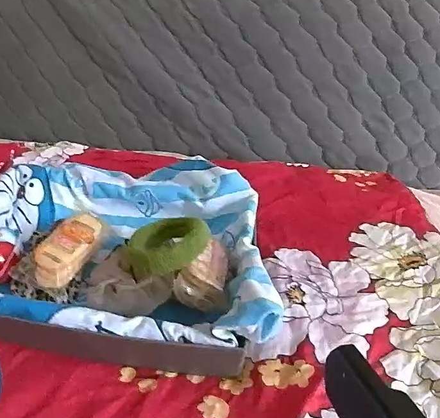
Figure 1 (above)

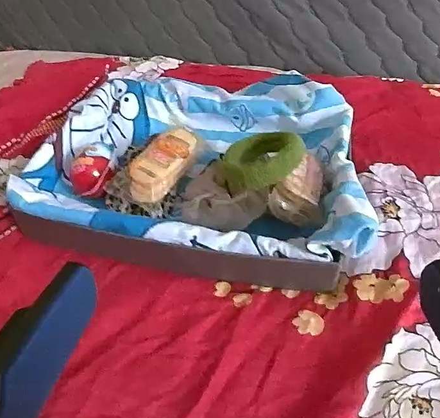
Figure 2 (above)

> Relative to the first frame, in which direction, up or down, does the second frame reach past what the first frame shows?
down
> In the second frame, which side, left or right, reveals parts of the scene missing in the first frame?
left
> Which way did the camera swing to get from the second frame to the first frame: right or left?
right
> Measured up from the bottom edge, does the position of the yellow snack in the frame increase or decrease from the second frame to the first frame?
decrease
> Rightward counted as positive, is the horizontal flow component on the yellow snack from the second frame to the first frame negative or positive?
negative
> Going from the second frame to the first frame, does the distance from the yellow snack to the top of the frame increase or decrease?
increase
